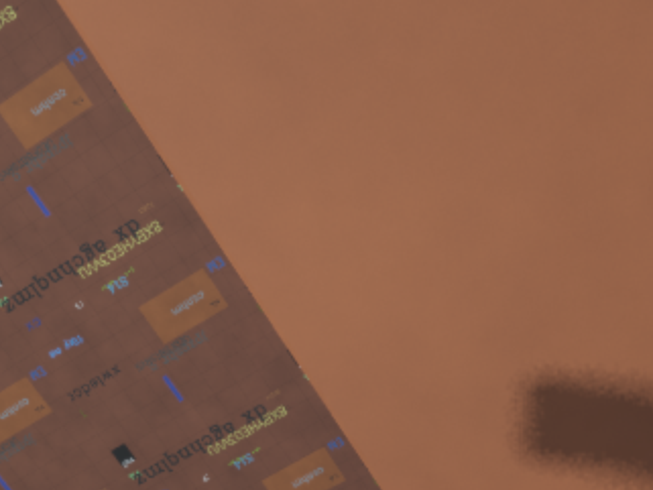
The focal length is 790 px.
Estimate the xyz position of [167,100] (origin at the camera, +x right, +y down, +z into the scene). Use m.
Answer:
(-0.039, -0.035, 0.206)

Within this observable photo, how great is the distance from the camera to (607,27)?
0.637 feet

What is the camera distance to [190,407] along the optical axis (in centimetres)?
110.6

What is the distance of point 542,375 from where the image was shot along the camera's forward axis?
21.1cm

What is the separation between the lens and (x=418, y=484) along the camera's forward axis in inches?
8.63

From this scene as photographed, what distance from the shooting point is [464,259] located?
0.207 metres

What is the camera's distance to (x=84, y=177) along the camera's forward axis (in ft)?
3.477

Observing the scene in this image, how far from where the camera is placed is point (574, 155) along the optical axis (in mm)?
200

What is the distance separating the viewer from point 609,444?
0.697 feet

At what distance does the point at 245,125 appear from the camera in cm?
20.5
